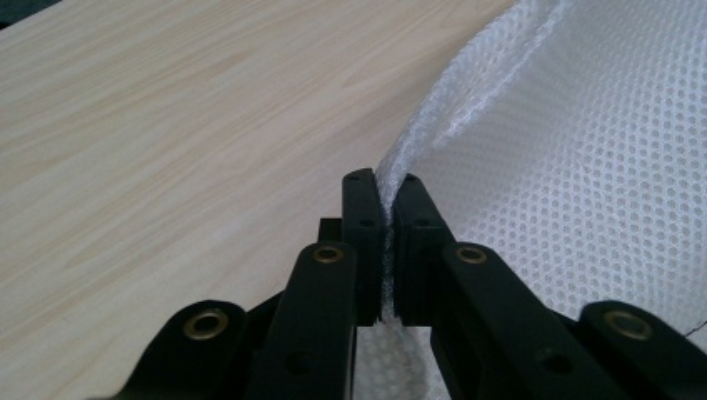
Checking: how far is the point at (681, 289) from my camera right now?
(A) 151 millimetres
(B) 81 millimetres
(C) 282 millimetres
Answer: (A)
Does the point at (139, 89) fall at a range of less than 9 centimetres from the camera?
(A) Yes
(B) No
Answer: (B)
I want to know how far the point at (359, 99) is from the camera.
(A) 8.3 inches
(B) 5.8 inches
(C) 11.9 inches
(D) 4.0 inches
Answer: (A)
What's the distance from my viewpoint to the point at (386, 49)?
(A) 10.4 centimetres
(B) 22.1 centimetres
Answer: (B)
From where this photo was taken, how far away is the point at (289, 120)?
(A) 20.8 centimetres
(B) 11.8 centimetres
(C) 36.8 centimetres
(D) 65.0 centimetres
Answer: (A)
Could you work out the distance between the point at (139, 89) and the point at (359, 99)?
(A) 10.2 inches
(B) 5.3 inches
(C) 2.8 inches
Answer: (B)
